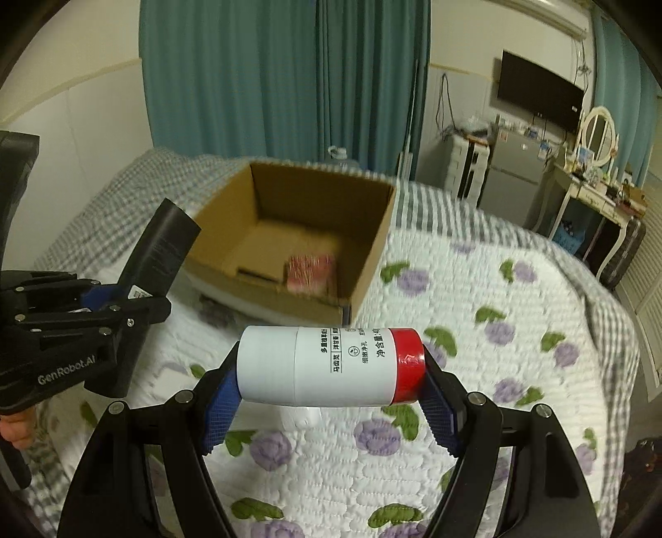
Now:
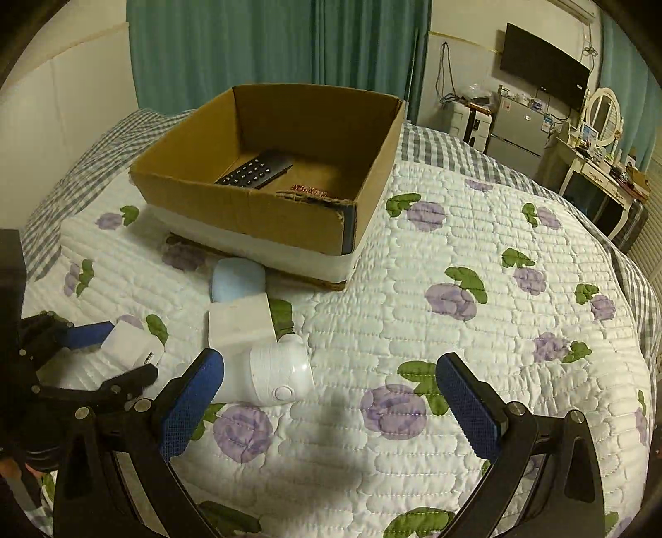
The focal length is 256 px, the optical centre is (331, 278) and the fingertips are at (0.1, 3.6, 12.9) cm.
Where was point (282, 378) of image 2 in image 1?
[300, 414]
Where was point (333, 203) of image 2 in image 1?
[335, 304]
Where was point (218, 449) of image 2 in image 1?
[253, 462]
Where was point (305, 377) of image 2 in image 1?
[315, 414]
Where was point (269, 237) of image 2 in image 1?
[286, 312]
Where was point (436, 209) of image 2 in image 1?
[422, 275]
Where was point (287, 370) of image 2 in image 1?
[303, 410]
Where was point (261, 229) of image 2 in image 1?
[281, 308]
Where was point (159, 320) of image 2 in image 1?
[202, 368]
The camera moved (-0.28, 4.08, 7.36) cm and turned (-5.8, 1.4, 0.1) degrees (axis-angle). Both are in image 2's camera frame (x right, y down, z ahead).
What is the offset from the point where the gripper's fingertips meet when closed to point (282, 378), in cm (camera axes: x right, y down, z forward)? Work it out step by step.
In image 1: (300, 414)
Lens distortion: large, but it mostly cancels out here
With the camera's turn undone = (300, 414) rotated by (5.8, -1.4, -0.1) degrees = (295, 383)
Disparity in x = 295 - 282 = 13 px
Pixels from centre = 295 - 331 = -36 px
Depth = (focal length * move right - pixels from centre * move ahead) / disparity = (256 * (-0.28) - (-36) * 7.36) / 13 = (-71.68 - (-264.96)) / 13 = 193.28 / 13 = 14.9 cm
Right of the camera ~ -3.0 cm
Down from the camera ~ 6.2 cm
From the fingertips = (right, down, depth) - fingertips = (-3.0, 6.2, 14.9) - (0.1, 3.6, 12.9) = (-3.1, 2.6, 2.0) cm
Between the fingers? no
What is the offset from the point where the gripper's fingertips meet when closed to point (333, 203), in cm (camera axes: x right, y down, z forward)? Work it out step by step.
In image 1: (335, 304)
Lens distortion: small
With the camera's turn undone = (335, 304) rotated by (5.8, -1.4, -0.1) degrees = (329, 278)
Disparity in y = 278 - 203 = 75 px
Pixels from centre = 278 - 278 = 0 px
Depth = (focal length * move down - pixels from centre * move ahead) / disparity = (256 * 4.08 - 0 * 7.36) / 75 = (1044.48 - 0) / 75 = 1044.48 / 75 = 13.9 cm
Right of the camera = (x - centre x) * depth / focal length = (333 - 331) * 13.9 / 256 = 0.1 cm
Down from the camera = (y - centre y) * depth / focal length = (203 - 278) * 13.9 / 256 = -4.1 cm
From the fingertips = (right, down, depth) - fingertips = (0.1, -4.1, 13.9) - (0.1, 3.6, 12.9) = (0.0, -7.7, 1.0) cm
Between the fingers? no
